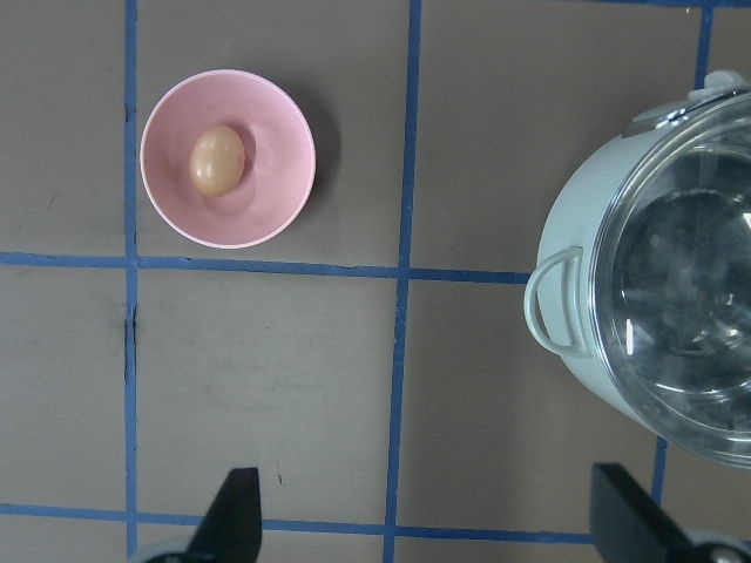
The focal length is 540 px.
### Suppose a robot must pull the egg at (217, 155), not push it, so it ends up further off-centre in the image. Which side of the egg at (217, 155) should the gripper hold, right or left?
1. left
2. right
1.

### Taking the top-left corner as the origin, which would have the minimum y pixel coordinate, the egg at (217, 155) or the lid at (671, 260)?
1. the lid
2. the egg
2.

### Which side of the lid at (671, 260), left or right from the camera's view, can a gripper come in from sideways with no risk of bumping the egg at (217, 155)?
1. right
2. left
1.

